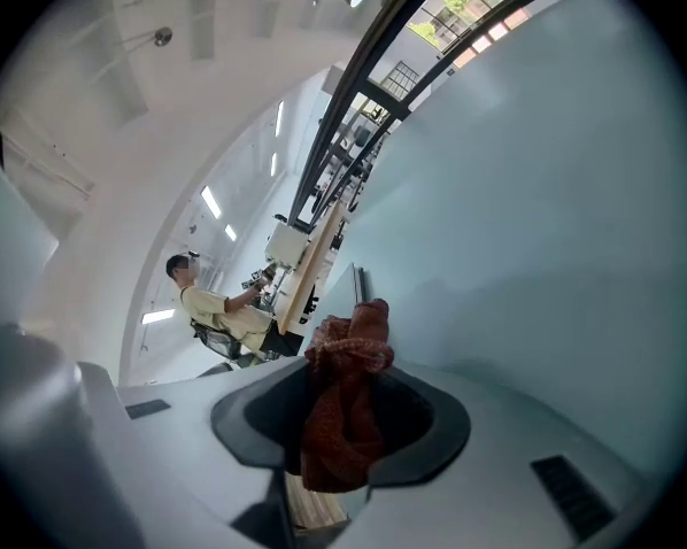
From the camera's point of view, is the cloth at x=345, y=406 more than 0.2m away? No
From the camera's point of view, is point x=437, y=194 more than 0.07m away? Yes
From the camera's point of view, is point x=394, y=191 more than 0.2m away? Yes
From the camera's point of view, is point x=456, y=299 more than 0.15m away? No
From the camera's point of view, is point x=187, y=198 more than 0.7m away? Yes
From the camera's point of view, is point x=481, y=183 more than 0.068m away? Yes
